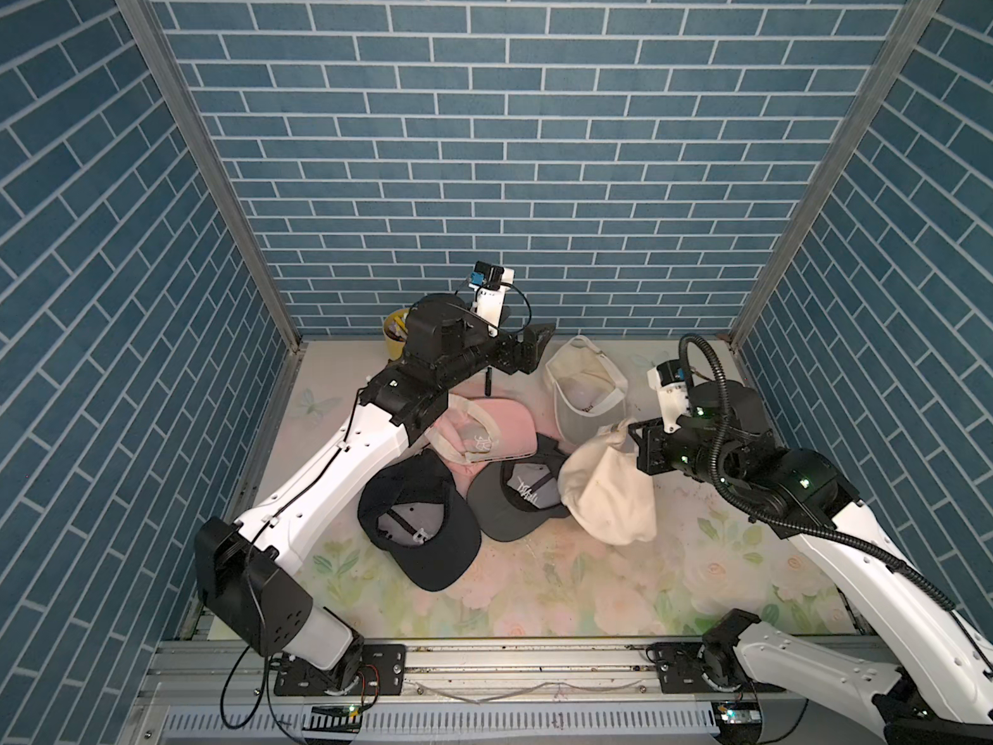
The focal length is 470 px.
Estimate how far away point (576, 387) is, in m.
1.129
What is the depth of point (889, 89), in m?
0.791
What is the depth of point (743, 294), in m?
1.177
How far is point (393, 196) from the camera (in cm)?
96.0
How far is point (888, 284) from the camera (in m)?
0.797
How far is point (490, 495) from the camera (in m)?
0.944
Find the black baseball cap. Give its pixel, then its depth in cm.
(455, 532), 87.9 cm
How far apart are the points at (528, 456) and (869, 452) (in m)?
0.612
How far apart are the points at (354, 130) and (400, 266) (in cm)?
30.8
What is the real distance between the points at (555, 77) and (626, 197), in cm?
27.7
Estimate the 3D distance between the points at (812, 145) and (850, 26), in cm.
18.6
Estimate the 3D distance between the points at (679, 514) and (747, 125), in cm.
74.9
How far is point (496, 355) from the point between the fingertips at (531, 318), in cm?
10.7
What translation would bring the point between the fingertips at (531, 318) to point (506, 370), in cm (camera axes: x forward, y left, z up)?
-6.2, 4.0, -8.0
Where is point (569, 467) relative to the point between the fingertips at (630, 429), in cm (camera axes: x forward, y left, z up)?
7.1, 8.1, -7.2
